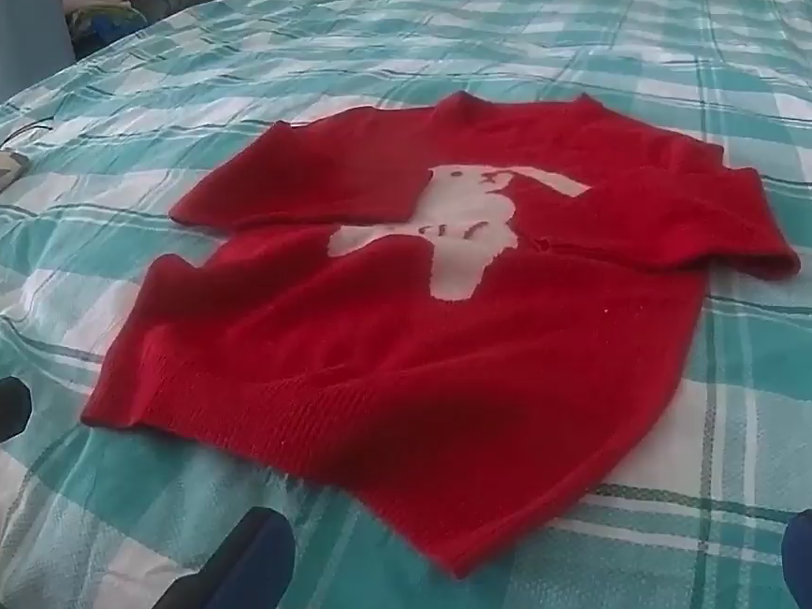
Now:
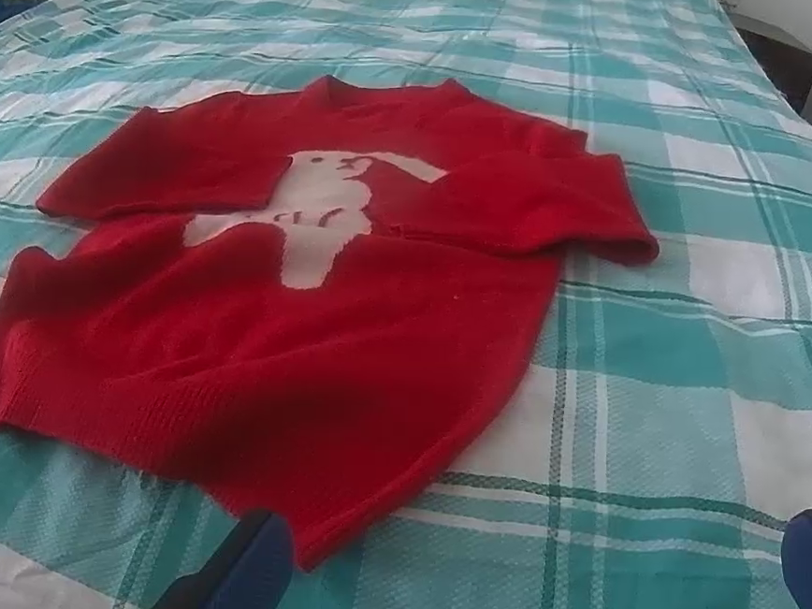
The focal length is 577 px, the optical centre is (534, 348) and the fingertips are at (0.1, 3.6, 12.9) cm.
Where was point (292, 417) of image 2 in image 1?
[447, 426]
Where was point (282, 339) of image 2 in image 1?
[432, 349]
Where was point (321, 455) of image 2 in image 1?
[476, 463]
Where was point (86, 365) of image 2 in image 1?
[228, 370]
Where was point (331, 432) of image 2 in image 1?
[487, 441]
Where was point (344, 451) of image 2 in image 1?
[500, 460]
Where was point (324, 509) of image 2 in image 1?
[477, 517]
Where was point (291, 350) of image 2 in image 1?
[442, 360]
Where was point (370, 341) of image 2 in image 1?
[523, 353]
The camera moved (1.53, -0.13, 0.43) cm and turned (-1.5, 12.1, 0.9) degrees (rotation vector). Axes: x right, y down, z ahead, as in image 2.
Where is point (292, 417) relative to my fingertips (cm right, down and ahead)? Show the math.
In image 1: (447, 426)
Lens distortion: too large to triangulate
Estimated depth: about 24.0 cm
Right of the camera: about -10.8 cm
Down from the camera: about 3.1 cm
Offset = (right, down, depth) - fingertips = (-10.8, 3.1, 24.0) - (0.1, 3.6, 12.9) = (-10.9, -0.5, 11.1) cm
Is that point where the fingertips would close? no
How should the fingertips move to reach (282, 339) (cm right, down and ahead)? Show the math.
In image 1: (432, 349)
Lens distortion: too large to triangulate
Estimated depth: about 28.4 cm
Right of the camera: about -13.3 cm
Down from the camera: about -0.5 cm
Offset = (right, down, depth) - fingertips = (-13.3, -0.5, 28.4) - (0.1, 3.6, 12.9) = (-13.4, -4.1, 15.5) cm
Is that point where the fingertips would close? no
